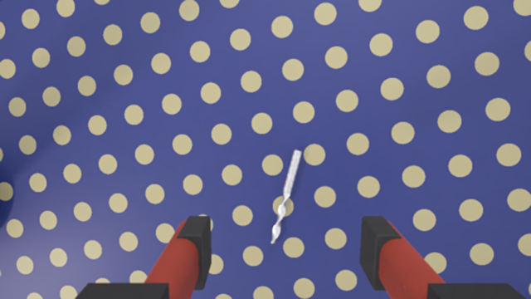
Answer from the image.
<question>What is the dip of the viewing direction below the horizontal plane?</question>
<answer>Approximately 82°</answer>
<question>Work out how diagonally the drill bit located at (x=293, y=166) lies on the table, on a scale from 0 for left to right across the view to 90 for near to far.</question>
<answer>Approximately 75°</answer>
